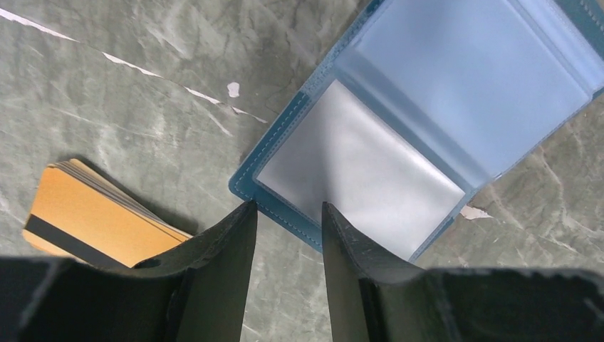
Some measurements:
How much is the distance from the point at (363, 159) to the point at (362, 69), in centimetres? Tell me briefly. The point at (362, 69) lies at a distance from the point at (363, 159) of about 4.2 centimetres.
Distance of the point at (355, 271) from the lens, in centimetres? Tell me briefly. Looking through the camera, the point at (355, 271) is about 6.9 centimetres away.
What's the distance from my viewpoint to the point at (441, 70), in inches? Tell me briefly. The distance from the camera to the point at (441, 70) is 5.3 inches.
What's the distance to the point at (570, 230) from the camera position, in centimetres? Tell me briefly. The distance between the lens and the point at (570, 230) is 17.0 centimetres.
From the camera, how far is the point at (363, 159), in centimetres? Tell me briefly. The point at (363, 159) is at a depth of 15.0 centimetres.
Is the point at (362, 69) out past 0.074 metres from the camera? Yes.
